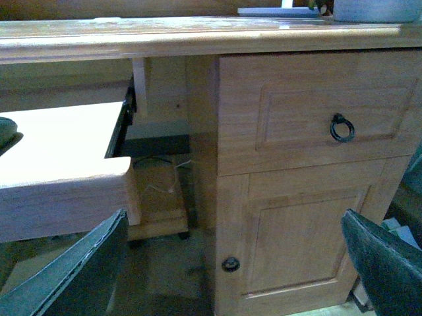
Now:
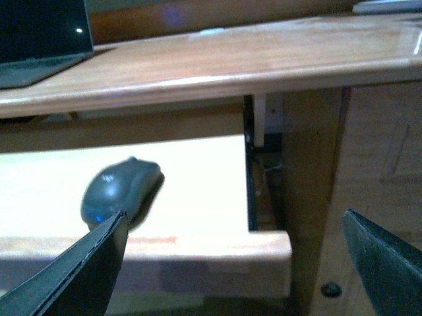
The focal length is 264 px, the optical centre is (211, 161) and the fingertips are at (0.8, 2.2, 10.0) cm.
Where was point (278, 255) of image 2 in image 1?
[116, 174]
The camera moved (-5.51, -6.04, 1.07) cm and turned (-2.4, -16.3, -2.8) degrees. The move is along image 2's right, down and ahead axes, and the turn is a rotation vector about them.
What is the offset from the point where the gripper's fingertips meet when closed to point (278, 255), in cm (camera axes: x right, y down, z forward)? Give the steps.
Same point in image 1: (116, 174)
Lens distortion: small
Without the rotation = (116, 174) rotated by (2.4, 16.3, 2.8) degrees = (195, 160)
Disparity in y = 160 - 255 = -95 px
Pixels from centre = 160 - 161 = -1 px
Depth = (focal length * move down - pixels from centre * move ahead) / disparity = (264 * (-6.04) - (-1) * 1.07) / (-95) = (-1594.56 - (-1.07)) / (-95) = -1593.49 / (-95) = 16.8 cm
Right of the camera ≈ 4.3 cm
Down from the camera ≈ 6.1 cm
From the fingertips = (right, down, depth) - fingertips = (4.3, 6.1, 16.8) - (0.8, 2.2, 10.0) = (3.5, 3.9, 6.8) cm
If I closed now, would that point be between the fingertips? no
